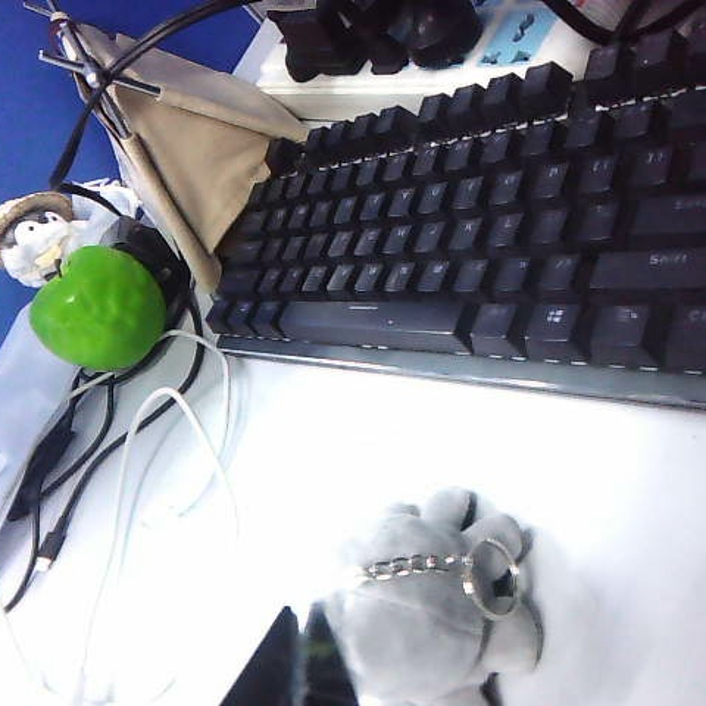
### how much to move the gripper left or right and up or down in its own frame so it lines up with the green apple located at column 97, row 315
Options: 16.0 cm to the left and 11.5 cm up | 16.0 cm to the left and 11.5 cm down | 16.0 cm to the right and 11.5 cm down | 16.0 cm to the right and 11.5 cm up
16.0 cm to the left and 11.5 cm down

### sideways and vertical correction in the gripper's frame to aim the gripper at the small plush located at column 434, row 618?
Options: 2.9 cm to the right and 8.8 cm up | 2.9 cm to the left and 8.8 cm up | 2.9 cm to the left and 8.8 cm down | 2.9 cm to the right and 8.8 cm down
2.9 cm to the right and 8.8 cm down

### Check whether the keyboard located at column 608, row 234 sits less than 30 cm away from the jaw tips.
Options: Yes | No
Yes

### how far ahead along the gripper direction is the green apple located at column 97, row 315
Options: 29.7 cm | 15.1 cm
29.7 cm

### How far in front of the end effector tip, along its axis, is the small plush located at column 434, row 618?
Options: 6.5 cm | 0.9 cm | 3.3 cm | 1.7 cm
6.5 cm

